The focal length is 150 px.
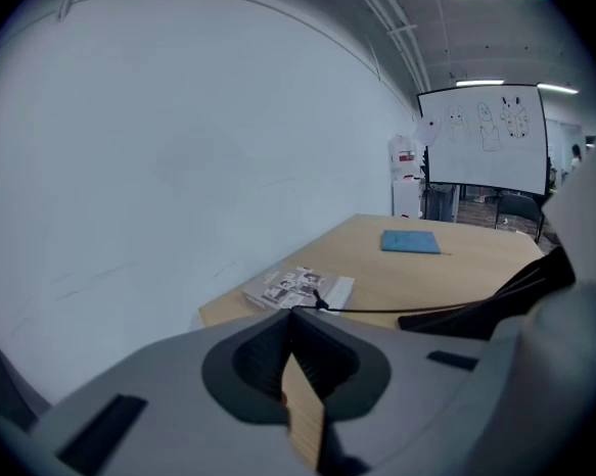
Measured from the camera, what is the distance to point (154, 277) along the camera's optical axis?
30.7cm

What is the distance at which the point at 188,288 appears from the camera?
0.37 metres

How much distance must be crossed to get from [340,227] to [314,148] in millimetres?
398

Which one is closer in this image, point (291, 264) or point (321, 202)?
point (291, 264)

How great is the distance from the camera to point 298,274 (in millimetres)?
418

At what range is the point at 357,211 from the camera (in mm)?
965

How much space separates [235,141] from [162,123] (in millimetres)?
216

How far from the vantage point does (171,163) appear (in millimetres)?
296

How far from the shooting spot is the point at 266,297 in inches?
13.85

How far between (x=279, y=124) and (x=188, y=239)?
505mm

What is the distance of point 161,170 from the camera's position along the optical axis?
282mm

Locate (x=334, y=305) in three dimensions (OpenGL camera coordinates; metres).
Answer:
(0.076, -0.139, -0.298)

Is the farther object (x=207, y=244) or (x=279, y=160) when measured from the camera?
(x=279, y=160)

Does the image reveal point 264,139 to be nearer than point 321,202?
Yes

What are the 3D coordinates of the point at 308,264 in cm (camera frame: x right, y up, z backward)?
(3.5, -8.9, -52.2)

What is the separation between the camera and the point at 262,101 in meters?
0.42

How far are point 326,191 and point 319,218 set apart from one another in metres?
0.14
